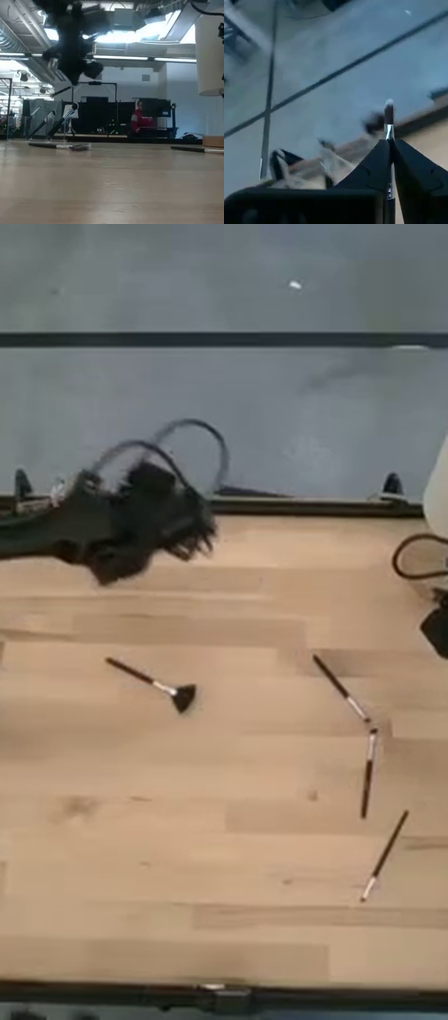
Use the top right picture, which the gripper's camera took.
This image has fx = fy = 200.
Query: What depth does the camera see point 259,30 at? Answer in a sentence.
Result: It's roughly 3.37 m from the lens.
Query: How far off is point 242,44 from whoever took this picture? Tell me briefly.
Result: Around 3.41 m.
Query: Range to point 351,164? Answer in a sentence.
Result: It's roughly 0.30 m from the lens.
Query: How far away does point 371,90 sit from the point where this was shot? Answer in a sentence.
Result: Point 371,90 sits about 1.54 m away.
Query: Could you work out the distance between point 242,44 and point 351,164? Answer in a sentence.
Result: That's roughly 3.62 m.
Query: Point 242,88 or point 264,31: which one is farther away from the camera? Answer in a sentence.
Result: Point 264,31 is farther.
